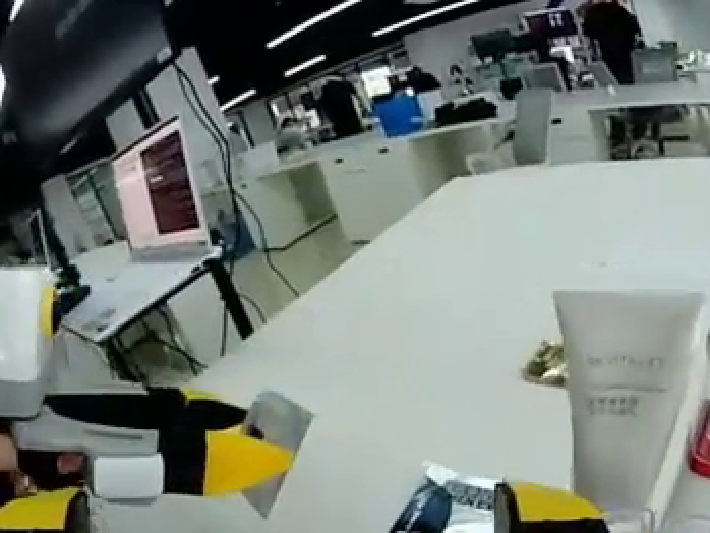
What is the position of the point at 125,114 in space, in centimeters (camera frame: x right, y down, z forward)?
(-275.4, -195.5, 455.5)

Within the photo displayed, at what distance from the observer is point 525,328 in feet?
1.50

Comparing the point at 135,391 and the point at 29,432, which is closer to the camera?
the point at 29,432

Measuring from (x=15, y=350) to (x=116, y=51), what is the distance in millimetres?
562

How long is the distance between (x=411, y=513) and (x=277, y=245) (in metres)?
3.79

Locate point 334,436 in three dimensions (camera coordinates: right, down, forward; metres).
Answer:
(-0.017, 0.164, 0.394)

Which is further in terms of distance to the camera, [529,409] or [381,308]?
[381,308]

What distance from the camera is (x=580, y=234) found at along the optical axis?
62.9 centimetres

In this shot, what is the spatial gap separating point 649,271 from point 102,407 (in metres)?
0.59

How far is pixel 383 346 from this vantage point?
52.3cm

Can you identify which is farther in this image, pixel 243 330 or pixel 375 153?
pixel 375 153

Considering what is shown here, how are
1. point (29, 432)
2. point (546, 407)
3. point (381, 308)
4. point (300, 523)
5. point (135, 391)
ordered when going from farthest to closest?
1. point (381, 308)
2. point (546, 407)
3. point (300, 523)
4. point (135, 391)
5. point (29, 432)

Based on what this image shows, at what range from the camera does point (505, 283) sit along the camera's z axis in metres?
0.57

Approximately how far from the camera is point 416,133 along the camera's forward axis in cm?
271.0

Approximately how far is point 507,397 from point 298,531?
21.9cm

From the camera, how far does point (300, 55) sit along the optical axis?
5480 mm

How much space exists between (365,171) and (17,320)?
9.488 ft

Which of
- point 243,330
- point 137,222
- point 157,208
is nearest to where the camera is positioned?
point 157,208

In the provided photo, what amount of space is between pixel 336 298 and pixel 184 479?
54.6 cm

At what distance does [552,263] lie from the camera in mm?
576

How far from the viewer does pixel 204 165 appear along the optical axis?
4.30 m

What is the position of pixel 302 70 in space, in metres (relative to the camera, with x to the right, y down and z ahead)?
(-0.655, -2.763, 5.569)

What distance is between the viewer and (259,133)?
5530mm
